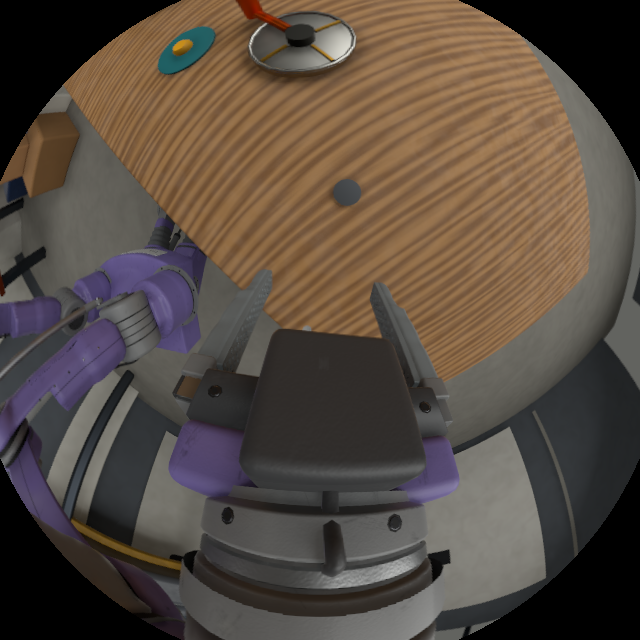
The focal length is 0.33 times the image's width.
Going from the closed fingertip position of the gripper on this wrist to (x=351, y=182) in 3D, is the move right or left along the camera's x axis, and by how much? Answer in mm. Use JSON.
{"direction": "right", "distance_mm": 47}

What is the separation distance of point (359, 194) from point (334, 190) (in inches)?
1.56

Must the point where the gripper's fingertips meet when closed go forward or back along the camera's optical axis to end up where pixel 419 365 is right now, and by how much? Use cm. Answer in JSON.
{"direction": "back", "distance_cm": 7.7}

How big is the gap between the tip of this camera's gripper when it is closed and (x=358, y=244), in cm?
21.0

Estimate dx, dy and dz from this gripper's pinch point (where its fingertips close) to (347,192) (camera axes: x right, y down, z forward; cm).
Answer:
(4.1, -17.0, 11.7)

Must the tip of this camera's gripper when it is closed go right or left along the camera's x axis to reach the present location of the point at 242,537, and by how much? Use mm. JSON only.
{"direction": "left", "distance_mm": 16}

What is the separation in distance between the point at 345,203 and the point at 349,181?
3.7 cm

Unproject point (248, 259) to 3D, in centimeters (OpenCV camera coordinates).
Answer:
(-13.1, -11.1, 35.8)

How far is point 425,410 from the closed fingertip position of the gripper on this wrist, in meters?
0.127

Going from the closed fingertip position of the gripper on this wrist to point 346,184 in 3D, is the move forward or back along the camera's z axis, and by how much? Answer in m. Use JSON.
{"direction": "forward", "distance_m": 0.109}

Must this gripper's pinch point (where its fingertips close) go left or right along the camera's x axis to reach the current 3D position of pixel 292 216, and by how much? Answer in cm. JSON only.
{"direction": "left", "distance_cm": 4.7}

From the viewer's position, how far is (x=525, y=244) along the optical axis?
295 mm

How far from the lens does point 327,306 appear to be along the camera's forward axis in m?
0.414

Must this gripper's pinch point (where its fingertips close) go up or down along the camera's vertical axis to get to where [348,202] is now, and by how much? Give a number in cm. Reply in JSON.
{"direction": "up", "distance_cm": 15.6}

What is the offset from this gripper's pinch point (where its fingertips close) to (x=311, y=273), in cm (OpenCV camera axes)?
(-1.7, -5.6, 20.8)

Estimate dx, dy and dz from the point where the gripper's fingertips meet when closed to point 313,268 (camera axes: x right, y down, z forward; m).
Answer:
(-0.014, -0.064, 0.202)

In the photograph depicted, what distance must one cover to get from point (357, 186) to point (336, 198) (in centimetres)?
3.9

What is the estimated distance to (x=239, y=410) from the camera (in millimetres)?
53

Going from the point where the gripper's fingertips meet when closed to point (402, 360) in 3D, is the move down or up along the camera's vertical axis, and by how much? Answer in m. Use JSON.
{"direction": "down", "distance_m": 0.048}

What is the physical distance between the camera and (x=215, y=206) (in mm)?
297
